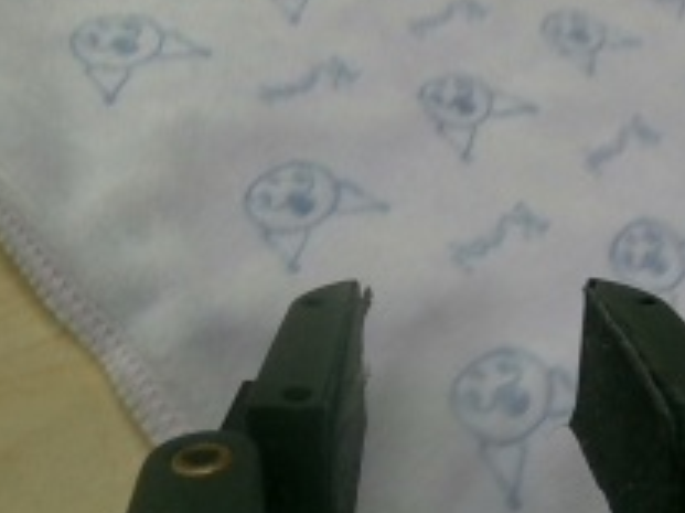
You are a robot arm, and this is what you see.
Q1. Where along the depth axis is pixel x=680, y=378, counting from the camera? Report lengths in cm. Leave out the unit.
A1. 7.2

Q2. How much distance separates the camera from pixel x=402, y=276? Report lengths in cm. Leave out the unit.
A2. 13.6

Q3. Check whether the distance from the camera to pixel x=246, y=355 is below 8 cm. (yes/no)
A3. No.

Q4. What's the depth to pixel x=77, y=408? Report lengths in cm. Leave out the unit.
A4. 12.3

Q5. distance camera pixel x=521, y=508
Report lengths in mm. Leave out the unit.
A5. 100

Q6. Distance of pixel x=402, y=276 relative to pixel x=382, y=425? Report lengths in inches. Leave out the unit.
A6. 1.4

